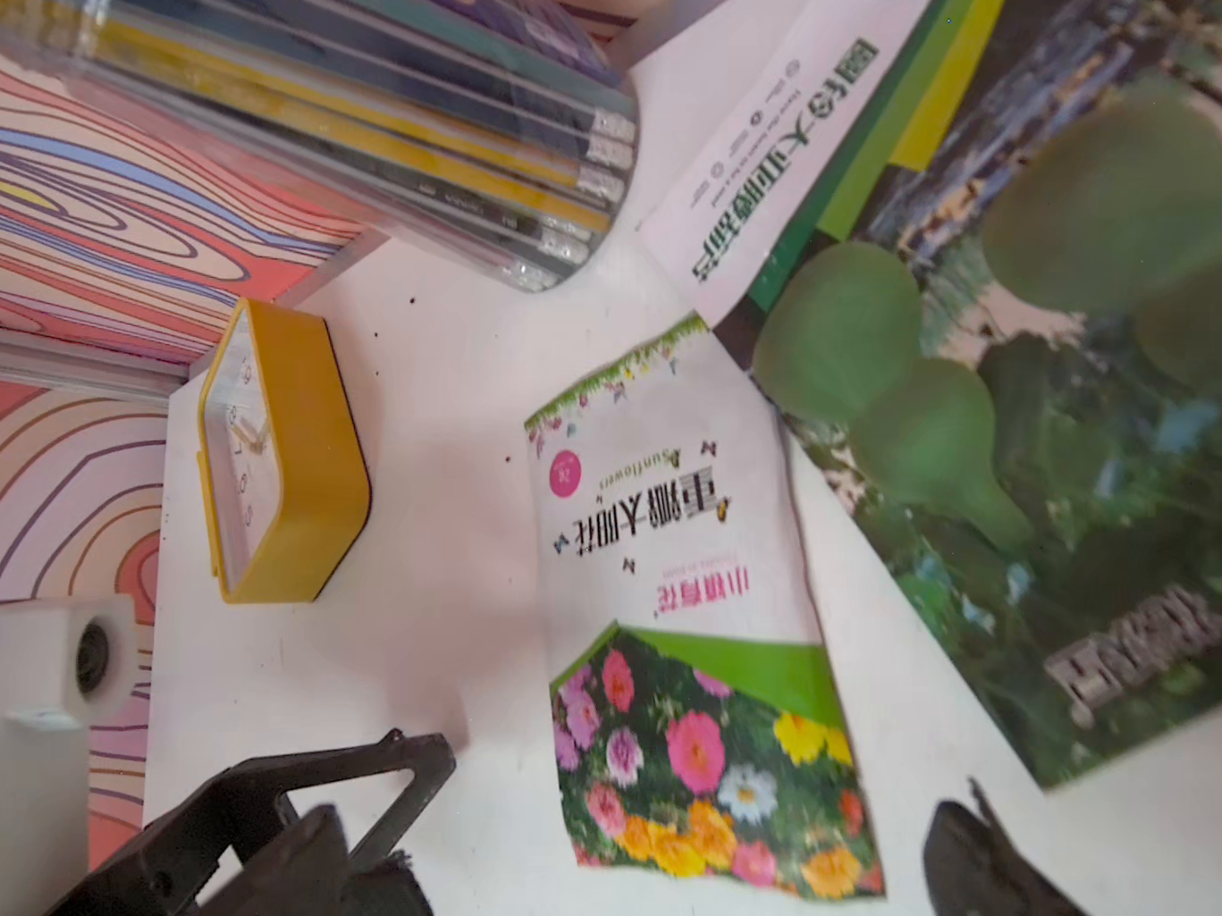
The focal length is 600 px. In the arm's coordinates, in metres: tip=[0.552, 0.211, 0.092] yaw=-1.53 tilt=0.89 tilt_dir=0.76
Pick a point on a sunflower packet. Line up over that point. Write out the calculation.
Sunflower packet: at (709, 780)
Where the gripper would land: (832, 751)
Gap right in the image ≈ -0.037 m
Gap up in the image ≈ -0.013 m
Image right, in the arm's axes = (cos(yaw), sin(yaw)) = (cos(-1.53), sin(-1.53)) = (0.041, -0.999)
Image up, in the arm's axes = (-sin(yaw), cos(yaw)) = (0.999, 0.041)
Move = gap right * image right + gap up * image up = -0.037 * (0.041, -0.999) + (-0.013) * (0.999, 0.041) = (-0.015, 0.036) m
Target = tip + move = (0.552, 0.211) + (-0.015, 0.036) = (0.537, 0.247) m
Length of the move = sqrt((-0.015)^2 + 0.036^2) = 0.039 m
Lined up before the move (within 0.02 m)? 0.039 >= 0.02, so no
